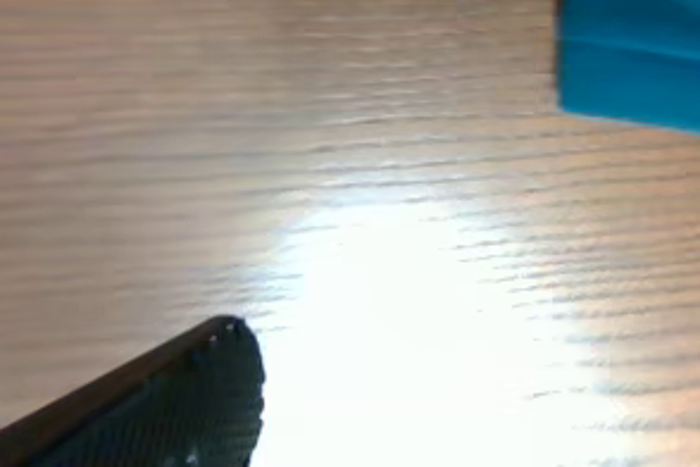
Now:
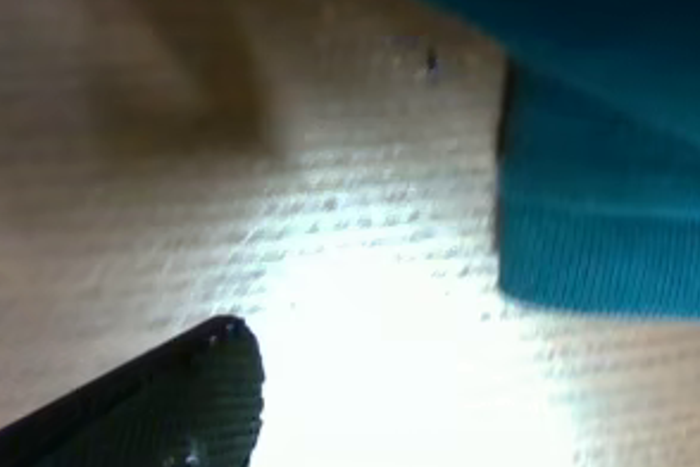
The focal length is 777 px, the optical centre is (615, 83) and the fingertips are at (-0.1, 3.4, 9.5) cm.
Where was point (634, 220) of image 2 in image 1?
[654, 56]
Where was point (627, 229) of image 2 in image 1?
[649, 63]
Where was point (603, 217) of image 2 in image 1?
[628, 56]
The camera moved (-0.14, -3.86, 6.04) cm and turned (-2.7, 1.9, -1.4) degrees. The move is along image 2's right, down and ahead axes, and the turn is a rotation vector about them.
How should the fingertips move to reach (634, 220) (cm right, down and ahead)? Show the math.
In image 1: (654, 56)
Lens distortion: small
With the camera's turn undone = (654, 56) rotated by (2.7, -1.9, 1.4) degrees = (629, 20)
Parallax in y = 20 - 220 = -200 px
Pixels from centre = 20 - 83 = -63 px
Depth = (focal length * move down - pixels from centre * move ahead) / parallax = (777 * (-3.86) - (-63) * 6.04) / (-200) = (-2999.22 - (-380.52)) / (-200) = -2618.7 / (-200) = 13.1 cm
Right of the camera = (x - centre x) * depth / focal length = (634 - 615) * 13.1 / 777 = 0.3 cm
Down from the camera = (y - centre y) * depth / focal length = (220 - 83) * 13.1 / 777 = 2.3 cm
Offset = (right, down, depth) - fingertips = (0.3, 2.3, 13.1) - (-0.1, 3.4, 9.5) = (0.4, -1.1, 3.6) cm
Between the fingers? no
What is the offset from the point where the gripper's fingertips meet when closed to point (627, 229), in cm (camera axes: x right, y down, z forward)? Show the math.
In image 1: (649, 63)
Lens distortion: small
With the camera's turn undone = (649, 63) rotated by (2.7, -1.9, 1.4) degrees = (624, 27)
Parallax in y = 27 - 229 = -202 px
Pixels from centre = 27 - 83 = -56 px
Depth = (focal length * move down - pixels from centre * move ahead) / parallax = (777 * (-3.86) - (-56) * 6.04) / (-202) = (-2999.22 - (-338.24)) / (-202) = -2660.98 / (-202) = 13.2 cm
Right of the camera = (x - centre x) * depth / focal length = (627 - 615) * 13.2 / 777 = 0.2 cm
Down from the camera = (y - centre y) * depth / focal length = (229 - 83) * 13.2 / 777 = 2.5 cm
Offset = (right, down, depth) - fingertips = (0.2, 2.5, 13.2) - (-0.1, 3.4, 9.5) = (0.3, -0.9, 3.7) cm
Between the fingers? no
